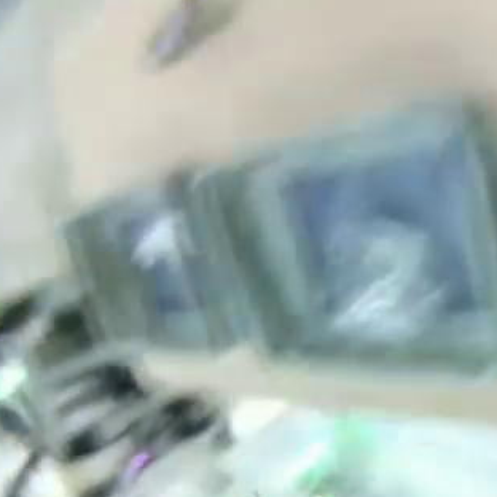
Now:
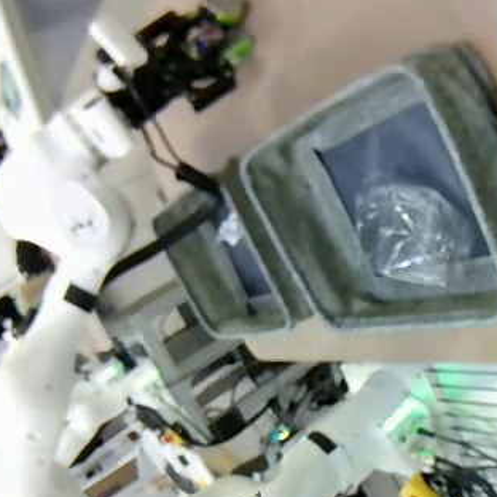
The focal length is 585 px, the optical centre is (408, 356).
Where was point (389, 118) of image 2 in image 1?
[389, 154]
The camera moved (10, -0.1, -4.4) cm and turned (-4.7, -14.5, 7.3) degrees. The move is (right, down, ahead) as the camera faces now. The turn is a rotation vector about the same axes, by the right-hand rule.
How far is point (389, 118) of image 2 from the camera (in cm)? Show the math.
Same point in image 1: (389, 154)
Lens distortion: too large to triangulate
Estimated depth ≈ 52.3 cm
